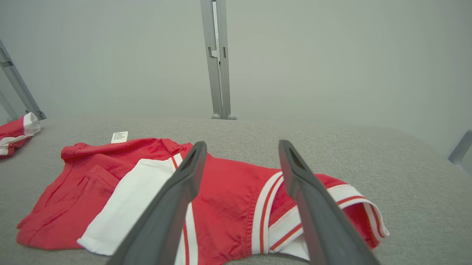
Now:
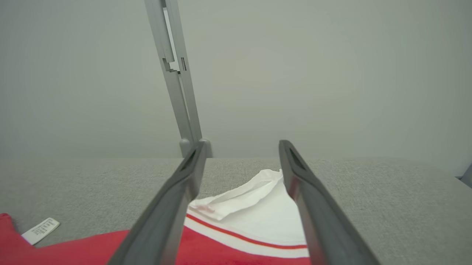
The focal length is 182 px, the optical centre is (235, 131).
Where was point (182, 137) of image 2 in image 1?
[214, 112]
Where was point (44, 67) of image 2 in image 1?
[109, 48]
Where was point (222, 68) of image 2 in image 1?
[254, 57]
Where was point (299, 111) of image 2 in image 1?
[312, 95]
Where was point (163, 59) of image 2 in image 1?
[209, 47]
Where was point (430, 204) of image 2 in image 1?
[396, 146]
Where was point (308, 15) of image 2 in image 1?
[325, 19]
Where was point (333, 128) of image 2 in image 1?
[339, 111]
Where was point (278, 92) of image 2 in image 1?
[297, 79]
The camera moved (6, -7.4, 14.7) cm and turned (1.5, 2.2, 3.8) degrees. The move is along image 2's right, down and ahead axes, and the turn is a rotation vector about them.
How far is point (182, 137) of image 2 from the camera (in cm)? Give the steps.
Match in image 1: (214, 112)
Lens distortion: small
Corrected for the turn = (214, 112) rotated by (-1.5, -2.2, -3.8) degrees = (206, 118)
Parallax in x = 206 - 182 = 24 px
Pixels from centre = 206 - 235 = -29 px
Depth = (focal length · move right - pixels from centre · move ahead) / parallax = (182 · 6 - (-29) · 14.7) / 24 = (1092 - (-426.3)) / 24 = 1518.3 / 24 = 63.3 cm
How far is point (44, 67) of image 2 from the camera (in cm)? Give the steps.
Match in image 1: (109, 48)
Lens distortion: too large to triangulate
Depth by eye ≈ 54.8 cm
